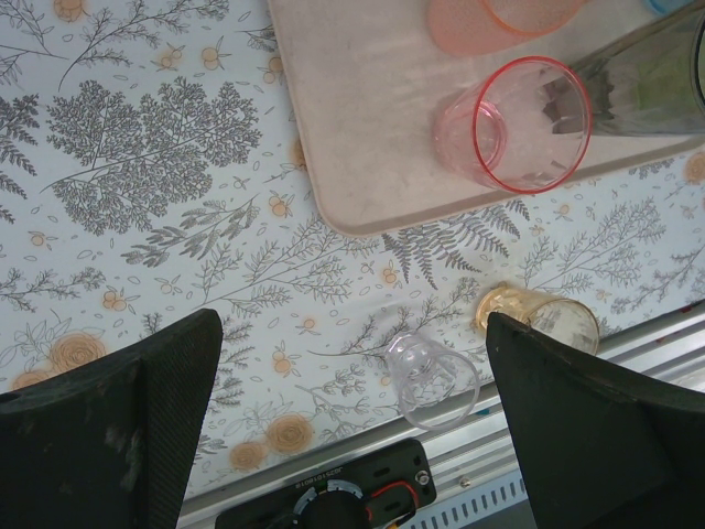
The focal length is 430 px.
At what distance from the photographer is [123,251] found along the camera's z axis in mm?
324

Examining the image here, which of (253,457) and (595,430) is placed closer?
(595,430)

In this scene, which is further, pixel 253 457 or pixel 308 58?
pixel 253 457

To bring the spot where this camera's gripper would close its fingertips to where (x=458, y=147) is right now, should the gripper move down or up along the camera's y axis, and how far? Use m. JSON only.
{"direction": "up", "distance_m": 0.098}

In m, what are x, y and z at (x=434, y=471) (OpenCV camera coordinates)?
(0.084, 0.200, 0.416)

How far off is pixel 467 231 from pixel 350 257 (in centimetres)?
10.5

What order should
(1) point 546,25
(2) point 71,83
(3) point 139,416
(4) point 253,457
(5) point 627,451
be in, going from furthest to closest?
(4) point 253,457, (2) point 71,83, (1) point 546,25, (3) point 139,416, (5) point 627,451

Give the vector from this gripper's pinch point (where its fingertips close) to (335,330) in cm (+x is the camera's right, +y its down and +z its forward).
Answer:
(-1.2, 3.6, 22.0)

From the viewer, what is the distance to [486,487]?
1.422 feet

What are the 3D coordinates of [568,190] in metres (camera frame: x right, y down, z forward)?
(0.199, -0.068, 0.387)

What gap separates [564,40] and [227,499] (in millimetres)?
490

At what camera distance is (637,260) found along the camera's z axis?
1.366ft

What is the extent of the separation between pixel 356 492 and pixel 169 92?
0.362 meters

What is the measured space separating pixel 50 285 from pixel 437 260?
306mm

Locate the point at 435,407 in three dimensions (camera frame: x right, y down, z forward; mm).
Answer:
(81, 131, 398)

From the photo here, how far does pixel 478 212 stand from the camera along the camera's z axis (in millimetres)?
374

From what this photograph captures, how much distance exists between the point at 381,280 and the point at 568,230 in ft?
0.598

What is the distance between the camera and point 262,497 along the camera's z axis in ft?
1.267

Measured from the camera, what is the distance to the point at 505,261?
1.274 ft

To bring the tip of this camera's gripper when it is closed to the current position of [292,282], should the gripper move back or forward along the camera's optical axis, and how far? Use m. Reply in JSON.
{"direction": "forward", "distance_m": 0.204}

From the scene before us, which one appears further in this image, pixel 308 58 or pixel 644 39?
pixel 308 58

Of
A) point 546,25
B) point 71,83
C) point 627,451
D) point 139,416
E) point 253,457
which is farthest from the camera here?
point 253,457

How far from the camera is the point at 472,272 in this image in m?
0.384

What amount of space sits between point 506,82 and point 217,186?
24.7 centimetres

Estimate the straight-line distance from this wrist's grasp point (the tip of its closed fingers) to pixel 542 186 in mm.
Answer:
196

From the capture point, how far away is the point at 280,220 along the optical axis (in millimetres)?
342

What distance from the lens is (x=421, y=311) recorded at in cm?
38.1
